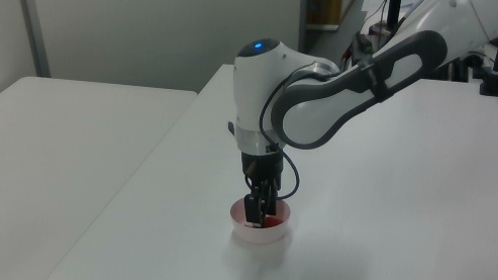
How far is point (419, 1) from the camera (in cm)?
86.9
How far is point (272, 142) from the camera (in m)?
1.041
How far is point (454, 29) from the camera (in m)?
0.834
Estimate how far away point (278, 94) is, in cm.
99.7
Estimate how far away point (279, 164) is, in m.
1.084
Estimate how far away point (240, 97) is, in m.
1.007
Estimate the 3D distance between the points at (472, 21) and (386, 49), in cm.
11.3
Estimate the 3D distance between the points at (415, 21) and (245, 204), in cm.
40.4
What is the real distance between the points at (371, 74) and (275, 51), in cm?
16.9
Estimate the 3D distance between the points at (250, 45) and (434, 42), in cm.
28.5
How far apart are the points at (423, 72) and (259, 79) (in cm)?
24.7
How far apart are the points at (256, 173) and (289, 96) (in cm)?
20.5
